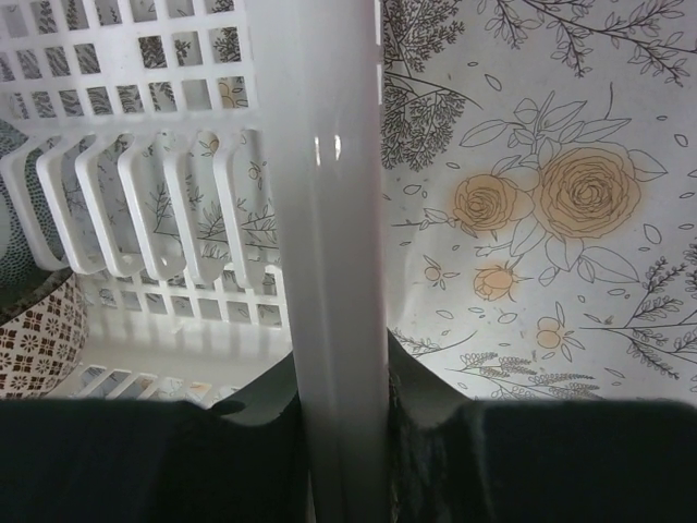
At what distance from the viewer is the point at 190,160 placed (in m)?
0.245

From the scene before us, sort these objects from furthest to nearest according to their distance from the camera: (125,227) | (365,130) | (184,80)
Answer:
(125,227) > (184,80) > (365,130)

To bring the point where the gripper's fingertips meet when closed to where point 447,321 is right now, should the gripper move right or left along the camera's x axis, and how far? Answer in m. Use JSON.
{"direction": "right", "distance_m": 0.051}

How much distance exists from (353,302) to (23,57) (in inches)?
10.75

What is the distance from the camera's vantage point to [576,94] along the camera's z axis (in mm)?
165

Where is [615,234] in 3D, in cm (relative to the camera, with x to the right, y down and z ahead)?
(11.1, -1.4, 17.9)

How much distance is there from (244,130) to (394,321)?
13.2cm

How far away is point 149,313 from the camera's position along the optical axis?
0.283 m

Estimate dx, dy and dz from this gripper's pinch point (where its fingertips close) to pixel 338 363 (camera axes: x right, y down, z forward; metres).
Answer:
(-0.002, -0.001, -0.072)

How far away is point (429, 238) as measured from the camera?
21.1cm

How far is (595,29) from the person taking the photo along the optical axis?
0.508 ft

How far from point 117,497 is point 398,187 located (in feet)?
0.624

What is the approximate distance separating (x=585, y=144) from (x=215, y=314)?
225 mm

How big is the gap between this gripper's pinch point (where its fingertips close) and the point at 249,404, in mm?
74

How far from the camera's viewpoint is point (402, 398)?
0.081 meters

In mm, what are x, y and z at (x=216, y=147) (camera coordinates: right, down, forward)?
(-76, -66, 237)

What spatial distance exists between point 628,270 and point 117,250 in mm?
258

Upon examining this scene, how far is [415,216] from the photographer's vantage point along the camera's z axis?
8.25 inches

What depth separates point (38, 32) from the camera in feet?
0.749

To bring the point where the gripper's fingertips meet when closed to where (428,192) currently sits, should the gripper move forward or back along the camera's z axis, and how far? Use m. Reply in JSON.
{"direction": "forward", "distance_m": 0.053}

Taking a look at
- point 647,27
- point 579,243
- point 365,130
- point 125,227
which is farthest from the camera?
point 125,227

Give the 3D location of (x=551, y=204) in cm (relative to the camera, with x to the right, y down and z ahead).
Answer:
(8.6, -2.7, 18.4)

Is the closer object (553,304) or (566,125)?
(566,125)

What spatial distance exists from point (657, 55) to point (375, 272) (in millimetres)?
153

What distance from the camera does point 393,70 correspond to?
187mm

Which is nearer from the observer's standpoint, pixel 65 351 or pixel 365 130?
pixel 365 130

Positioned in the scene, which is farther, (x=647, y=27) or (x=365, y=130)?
(x=647, y=27)
